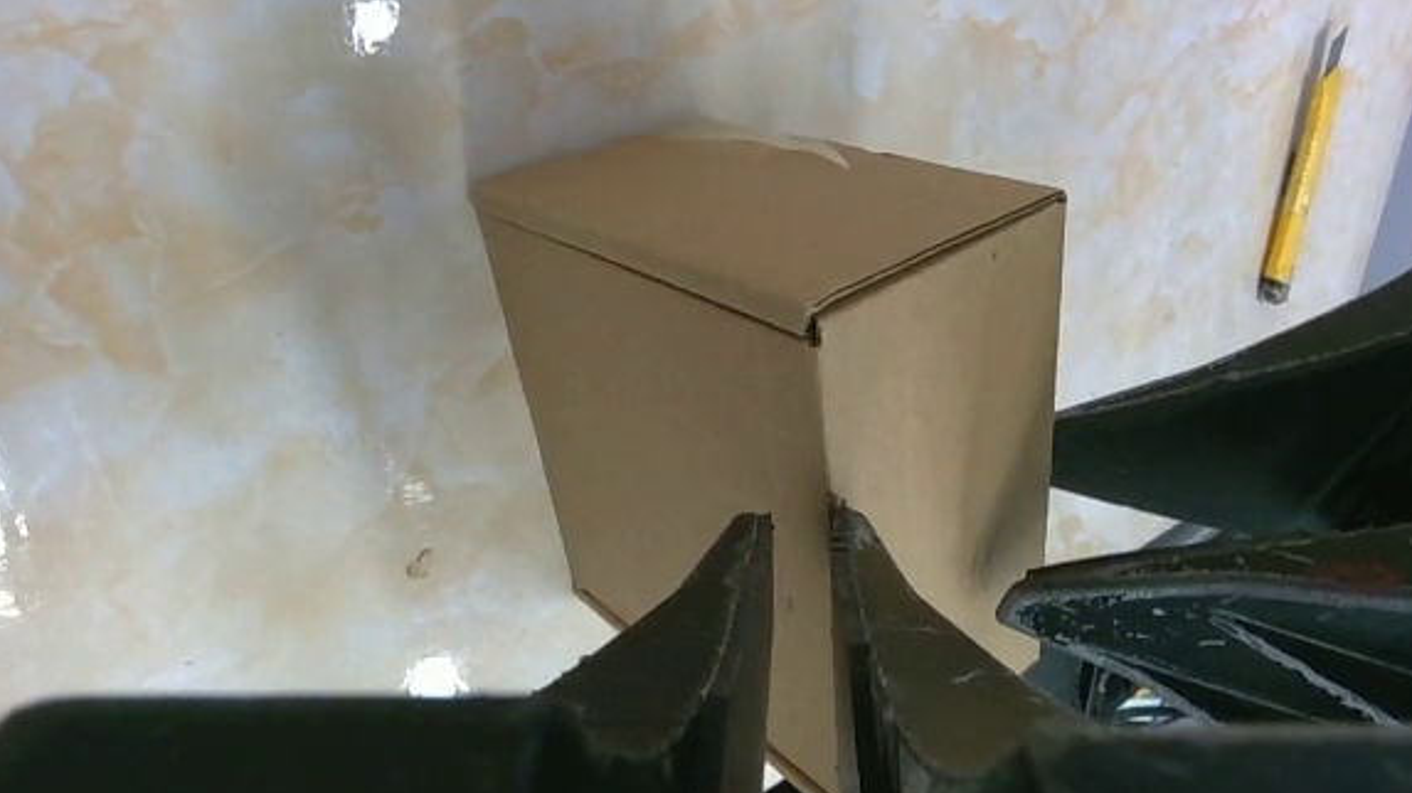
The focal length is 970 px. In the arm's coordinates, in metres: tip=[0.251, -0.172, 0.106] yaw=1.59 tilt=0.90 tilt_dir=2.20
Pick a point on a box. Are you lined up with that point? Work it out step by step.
Box: at (706, 338)
Spot straight below the gripper: (684, 479)
Error right in the image ≈ -0.001 m
Error up in the image ≈ 0.028 m
Image right, in the arm's axes = (cos(yaw), sin(yaw)) = (cos(1.59), sin(1.59)) = (-0.019, 1.000)
Image up, in the arm's axes = (-sin(yaw), cos(yaw)) = (-1.000, -0.019)
Move = error right * image right + error up * image up = -0.001 * (-0.019, 1.000) + 0.028 * (-1.000, -0.019) = (-0.028, -0.002) m
New position = tip + move = (0.251, -0.172) + (-0.028, -0.002) = (0.223, -0.174) m
Length of the move = sqrt((-0.028)^2 + (-0.002)^2) = 0.028 m
Lined up (within 0.02 m)? 0.028 >= 0.02, so no
